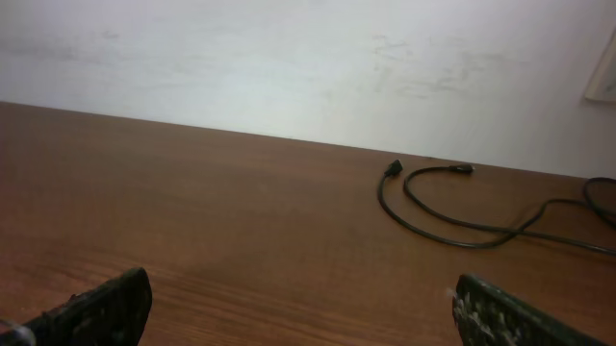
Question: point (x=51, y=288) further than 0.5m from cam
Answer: No

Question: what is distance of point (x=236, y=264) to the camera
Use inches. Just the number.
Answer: 13.2

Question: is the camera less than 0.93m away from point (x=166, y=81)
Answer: Yes

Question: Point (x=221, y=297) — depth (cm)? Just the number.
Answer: 29.9

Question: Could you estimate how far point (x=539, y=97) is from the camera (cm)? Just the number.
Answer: 52.3

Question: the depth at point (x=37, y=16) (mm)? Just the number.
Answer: 641

